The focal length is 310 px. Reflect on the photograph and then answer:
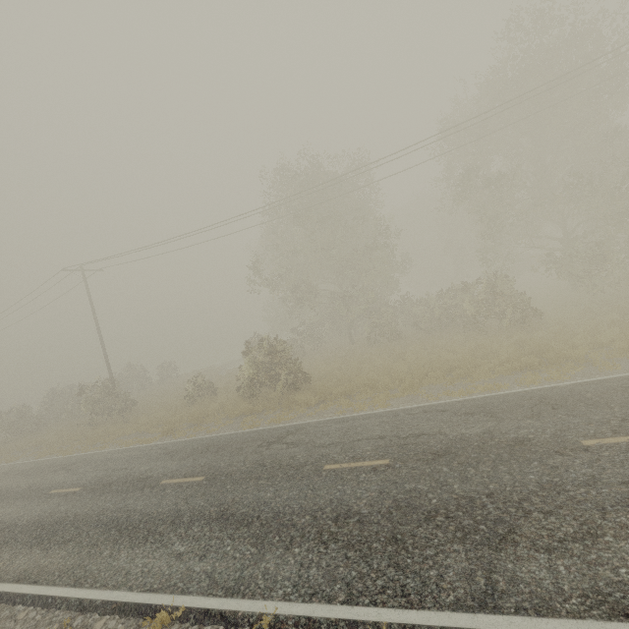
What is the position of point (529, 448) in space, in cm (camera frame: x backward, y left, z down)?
(-687, -469, 293)

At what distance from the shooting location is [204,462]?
1105cm

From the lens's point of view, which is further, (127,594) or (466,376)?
(466,376)

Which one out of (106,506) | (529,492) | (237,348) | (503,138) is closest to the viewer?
(529,492)

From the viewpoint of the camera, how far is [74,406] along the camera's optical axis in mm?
29000

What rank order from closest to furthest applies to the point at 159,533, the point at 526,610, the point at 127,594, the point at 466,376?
the point at 526,610 < the point at 127,594 < the point at 159,533 < the point at 466,376

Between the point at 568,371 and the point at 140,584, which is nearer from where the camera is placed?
the point at 140,584

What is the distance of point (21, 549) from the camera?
28.8 ft

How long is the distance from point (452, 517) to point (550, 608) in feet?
5.89

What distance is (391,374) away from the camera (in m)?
15.9

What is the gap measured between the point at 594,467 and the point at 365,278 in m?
17.9

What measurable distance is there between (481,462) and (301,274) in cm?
2258

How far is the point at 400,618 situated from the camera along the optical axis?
14.1ft

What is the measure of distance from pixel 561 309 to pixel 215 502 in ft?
66.9

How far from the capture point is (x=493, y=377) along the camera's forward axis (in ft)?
39.3

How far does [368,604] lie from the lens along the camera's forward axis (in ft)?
15.1

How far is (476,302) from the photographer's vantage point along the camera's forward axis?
60.4ft

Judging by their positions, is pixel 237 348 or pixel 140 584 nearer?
pixel 140 584

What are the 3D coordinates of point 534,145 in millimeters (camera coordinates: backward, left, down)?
(-22125, -15453, -11858)

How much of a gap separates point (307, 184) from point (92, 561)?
73.5 ft

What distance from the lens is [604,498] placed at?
514 centimetres
